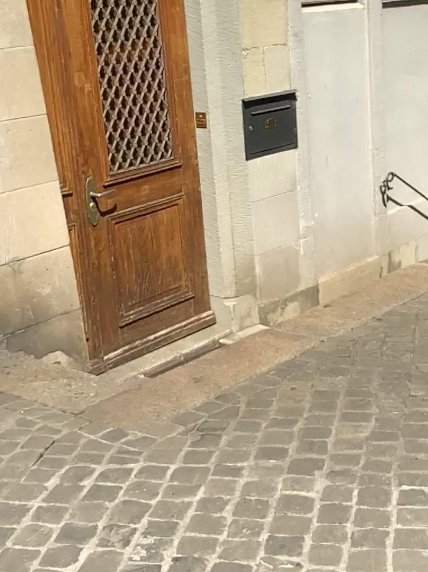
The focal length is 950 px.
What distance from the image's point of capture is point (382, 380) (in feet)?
11.2

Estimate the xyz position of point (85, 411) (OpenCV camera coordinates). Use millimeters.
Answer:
(-442, 432, 3336)

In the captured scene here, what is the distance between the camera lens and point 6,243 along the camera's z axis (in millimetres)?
4143

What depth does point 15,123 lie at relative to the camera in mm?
4135

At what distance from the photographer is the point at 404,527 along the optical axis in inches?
96.4

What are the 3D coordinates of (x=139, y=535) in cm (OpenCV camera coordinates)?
(-19, 64, 250)

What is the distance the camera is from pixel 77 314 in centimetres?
442

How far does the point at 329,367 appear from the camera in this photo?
3606 millimetres

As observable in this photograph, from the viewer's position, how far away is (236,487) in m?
2.71

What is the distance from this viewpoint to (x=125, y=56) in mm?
4882

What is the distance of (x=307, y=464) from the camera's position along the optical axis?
9.20 feet

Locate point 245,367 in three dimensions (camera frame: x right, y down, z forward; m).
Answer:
(0.13, 0.33, 3.86)
